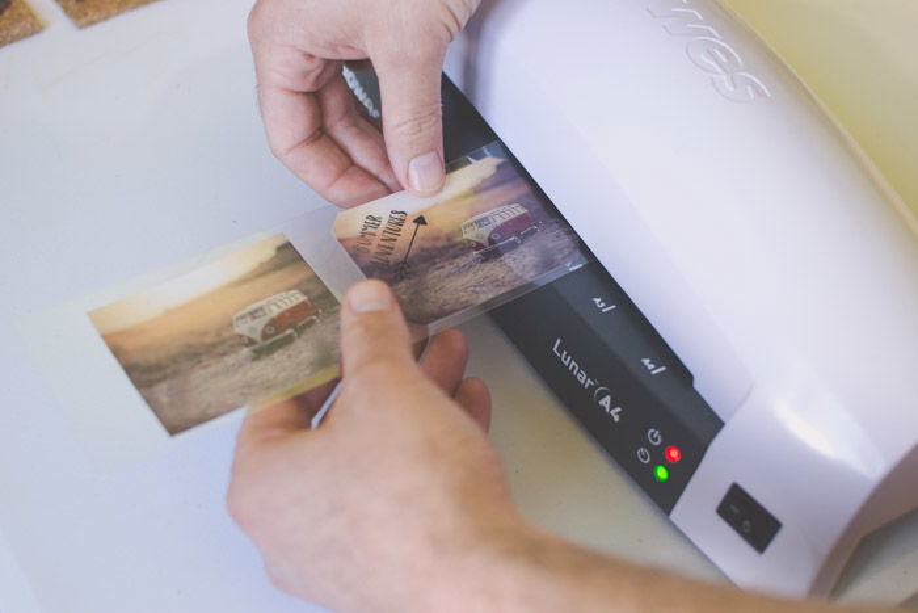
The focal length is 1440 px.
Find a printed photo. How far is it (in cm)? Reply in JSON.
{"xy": [224, 335], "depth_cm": 56.8}
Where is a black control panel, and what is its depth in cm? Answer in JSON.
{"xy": [601, 356], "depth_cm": 57.3}
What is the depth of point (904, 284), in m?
0.519
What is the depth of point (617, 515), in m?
0.581
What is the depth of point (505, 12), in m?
0.596
